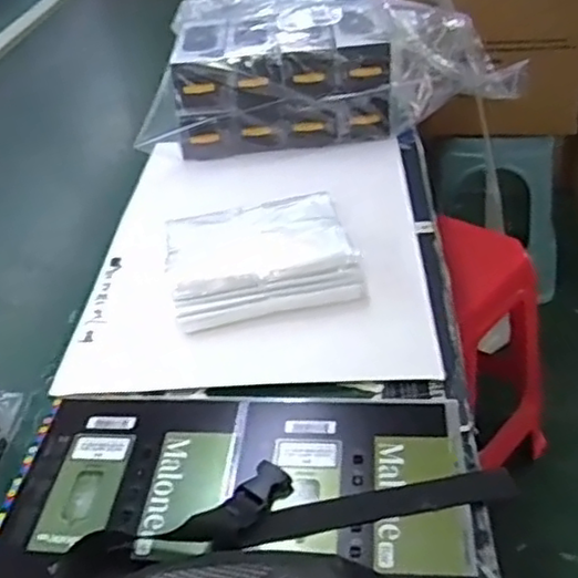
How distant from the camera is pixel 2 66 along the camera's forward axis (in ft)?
5.178

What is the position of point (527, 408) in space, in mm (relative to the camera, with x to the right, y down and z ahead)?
(454, 225, 1411)

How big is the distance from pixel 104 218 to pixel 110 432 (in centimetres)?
49.7

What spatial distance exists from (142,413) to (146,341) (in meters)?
0.105

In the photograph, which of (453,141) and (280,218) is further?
(453,141)

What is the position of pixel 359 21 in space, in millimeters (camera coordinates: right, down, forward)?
(105, -400, 1075)

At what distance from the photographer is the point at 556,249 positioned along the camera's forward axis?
1.893m

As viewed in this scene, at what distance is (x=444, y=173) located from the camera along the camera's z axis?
184.9 centimetres

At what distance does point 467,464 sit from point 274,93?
640 mm

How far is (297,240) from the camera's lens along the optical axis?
30.73 inches

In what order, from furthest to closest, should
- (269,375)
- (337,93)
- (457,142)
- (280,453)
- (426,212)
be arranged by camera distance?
1. (457,142)
2. (337,93)
3. (426,212)
4. (269,375)
5. (280,453)

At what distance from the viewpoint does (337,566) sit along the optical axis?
0.489 metres

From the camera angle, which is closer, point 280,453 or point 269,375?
point 280,453

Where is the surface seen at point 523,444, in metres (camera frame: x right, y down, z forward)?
(0.470, 0.311, 1.492)

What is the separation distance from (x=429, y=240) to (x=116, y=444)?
42.4 centimetres

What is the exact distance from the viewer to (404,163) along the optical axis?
1.011m

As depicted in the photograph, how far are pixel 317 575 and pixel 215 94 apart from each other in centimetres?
74.3

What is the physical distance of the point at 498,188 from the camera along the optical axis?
172.1 centimetres

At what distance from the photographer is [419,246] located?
832mm

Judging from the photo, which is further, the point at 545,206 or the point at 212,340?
the point at 545,206

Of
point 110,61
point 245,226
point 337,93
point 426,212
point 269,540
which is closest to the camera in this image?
point 269,540

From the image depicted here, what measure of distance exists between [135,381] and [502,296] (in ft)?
2.472

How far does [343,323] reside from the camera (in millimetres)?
737
